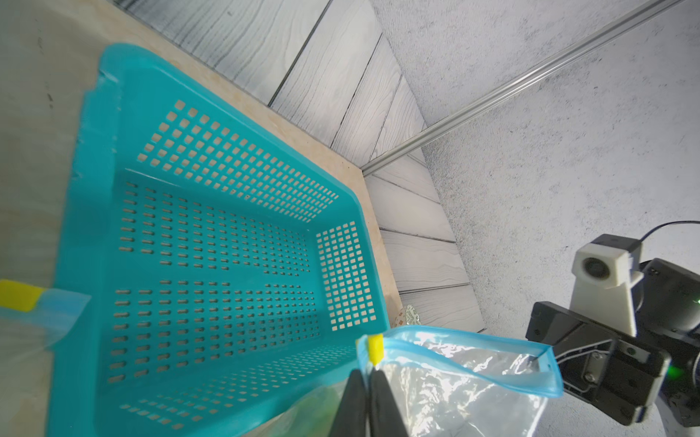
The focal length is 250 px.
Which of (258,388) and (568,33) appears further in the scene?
(568,33)

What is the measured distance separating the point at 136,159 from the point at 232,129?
0.288 ft

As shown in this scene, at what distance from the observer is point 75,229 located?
0.401ft

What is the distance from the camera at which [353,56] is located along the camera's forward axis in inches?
19.76

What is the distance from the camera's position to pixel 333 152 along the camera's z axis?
26.75 inches

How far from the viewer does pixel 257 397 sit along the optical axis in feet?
0.60

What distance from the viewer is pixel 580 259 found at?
0.22 meters

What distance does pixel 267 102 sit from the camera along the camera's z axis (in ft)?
1.68

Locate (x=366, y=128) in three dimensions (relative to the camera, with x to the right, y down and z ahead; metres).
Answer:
(0.049, -0.229, 0.691)

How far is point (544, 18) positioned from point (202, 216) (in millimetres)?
776

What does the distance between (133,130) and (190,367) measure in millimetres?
199

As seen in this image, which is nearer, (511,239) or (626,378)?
(626,378)

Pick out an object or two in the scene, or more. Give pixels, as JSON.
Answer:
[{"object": "yellow slider", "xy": [376, 348]}]

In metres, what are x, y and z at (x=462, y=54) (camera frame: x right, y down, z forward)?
(0.260, -0.352, 0.579)

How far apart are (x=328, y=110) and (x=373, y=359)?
0.58 m

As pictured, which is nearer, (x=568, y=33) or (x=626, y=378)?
(x=626, y=378)

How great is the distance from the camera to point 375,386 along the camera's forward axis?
2.99 inches

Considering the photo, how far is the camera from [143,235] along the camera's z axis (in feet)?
0.77
